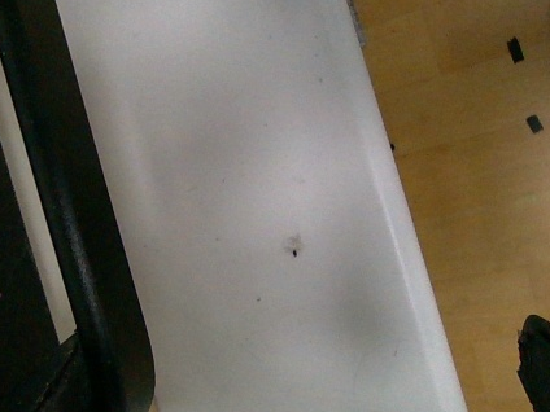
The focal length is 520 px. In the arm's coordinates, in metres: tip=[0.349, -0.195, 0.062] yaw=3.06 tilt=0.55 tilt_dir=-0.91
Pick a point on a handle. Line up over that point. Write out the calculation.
Handle: at (82, 220)
Spot straight below the gripper: (383, 227)
Error right in the image ≈ -0.031 m
Error up in the image ≈ 0.021 m
Image right, in the arm's axes = (cos(yaw), sin(yaw)) = (cos(3.06), sin(3.06)) = (-0.997, 0.082)
Image up, in the arm's axes = (-sin(yaw), cos(yaw)) = (-0.082, -0.997)
Move = error right · image right + error up · image up = -0.031 · (-0.997, 0.082) + 0.021 · (-0.082, -0.997) = (0.029, -0.023) m
Target = tip + move = (0.349, -0.195) + (0.029, -0.023) = (0.378, -0.218) m
Length of the move = √(0.029² + (-0.023)²) = 0.037 m
Already lined up (within 0.02 m)? 0.037 ≥ 0.02, so no
